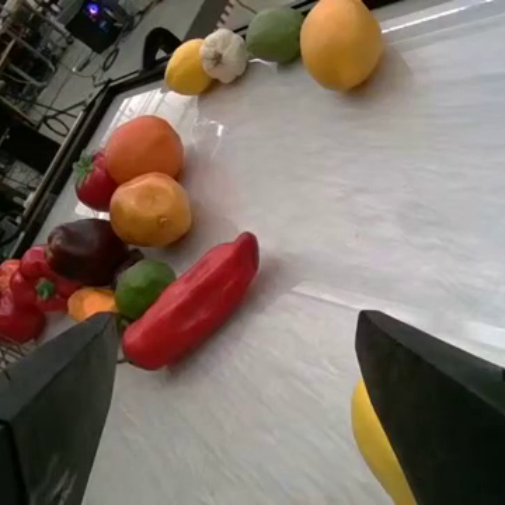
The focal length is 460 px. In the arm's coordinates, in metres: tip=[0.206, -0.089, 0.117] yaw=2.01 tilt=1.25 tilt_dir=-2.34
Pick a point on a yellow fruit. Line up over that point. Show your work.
Yellow fruit: pixel (340, 28)
Going straight down, the gripper lands at: (461, 457)
Offset right in the image ≈ 0.039 m, after correcting for the viewing angle (in raw pixels, the point is left of the landing spot)
Offset up in the image ≈ 0.243 m
Image right, in the arm's axes = (cos(yaw), sin(yaw)) = (cos(2.01), sin(2.01)) = (-0.425, 0.905)
Image up, in the arm's axes = (-sin(yaw), cos(yaw)) = (-0.905, -0.425)
Move = offset right × image right + offset up × image up = 0.039 × (-0.425, 0.905) + 0.243 × (-0.905, -0.425) = (-0.236, -0.068) m
Target = tip + move = (0.206, -0.089) + (-0.236, -0.068) = (-0.030, -0.157) m
Distance to move = √((-0.236)² + (-0.068)²) = 0.246 m
Lined up already (within 0.02 m)? 0.246 ≥ 0.02, so no
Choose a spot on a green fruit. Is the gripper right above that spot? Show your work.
Green fruit: pixel (275, 28)
Going straight down, the gripper lands at: (461, 457)
Offset right in the image ≈ -0.006 m
Offset up in the image ≈ 0.336 m
Image right, in the arm's axes = (cos(yaw), sin(yaw)) = (cos(2.01), sin(2.01)) = (-0.425, 0.905)
Image up, in the arm's axes = (-sin(yaw), cos(yaw)) = (-0.905, -0.425)
Move = offset right × image right + offset up × image up = -0.006 × (-0.425, 0.905) + 0.336 × (-0.905, -0.425) = (-0.302, -0.148) m
Target = tip + move = (0.206, -0.089) + (-0.302, -0.148) = (-0.096, -0.237) m
Distance to move = √((-0.302)² + (-0.148)²) = 0.336 m
Lined up (within 0.02 m)? 0.336 ≥ 0.02, so no
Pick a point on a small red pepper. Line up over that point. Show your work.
Small red pepper: pixel (197, 303)
Going straight down, the gripper lands at: (461, 457)
Offset right in the image ≈ -0.118 m
Offset up in the image ≈ 0.121 m
Image right, in the arm's axes = (cos(yaw), sin(yaw)) = (cos(2.01), sin(2.01)) = (-0.425, 0.905)
Image up, in the arm's axes = (-sin(yaw), cos(yaw)) = (-0.905, -0.425)
Move = offset right × image right + offset up × image up = -0.118 × (-0.425, 0.905) + 0.121 × (-0.905, -0.425) = (-0.059, -0.158) m
Target = tip + move = (0.206, -0.089) + (-0.059, -0.158) = (0.147, -0.247) m
Distance to move = √((-0.059)² + (-0.158)²) = 0.169 m
Lined up already (within 0.02 m)? 0.169 ≥ 0.02, so no
